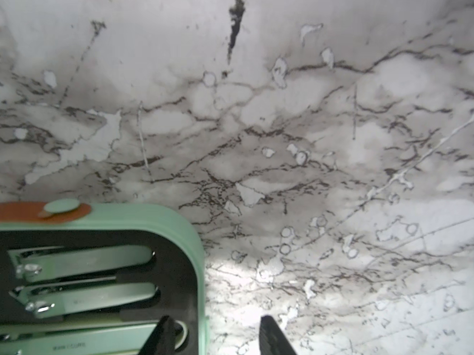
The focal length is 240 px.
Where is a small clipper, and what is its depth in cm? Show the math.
Position in the image: (49, 263)
Opposite edges: (13, 266), (153, 254)
Size in the image = √((153 - 13)² + (266 - 254)²) = 141 px
Real size ≈ 5.3 cm
Depth = focal length · real size / size in the image = 240 · 5.3 / 141 = 9.0 cm
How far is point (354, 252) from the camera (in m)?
0.116
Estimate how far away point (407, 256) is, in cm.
11.8
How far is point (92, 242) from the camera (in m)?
0.093
